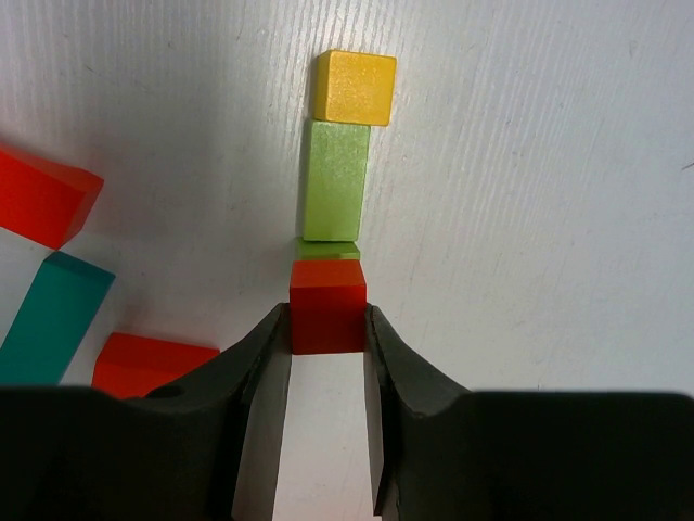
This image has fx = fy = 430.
If the photo is revealed on screen with an upward wipe, which of the teal bar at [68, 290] or the red block at [47, 195] shows up first? The teal bar
Along the camera's left-right direction, which way would the teal bar have to move to get farther from the green cube at [338, 154]: left or right? Left
If the camera panned right, would the red cube at [133, 366]'s distance from the centre of the view grow? Yes
From the camera's view, which side of the red cube at [133, 366] should you push, left or right, to slide it away from the green cube at [338, 154]? Right
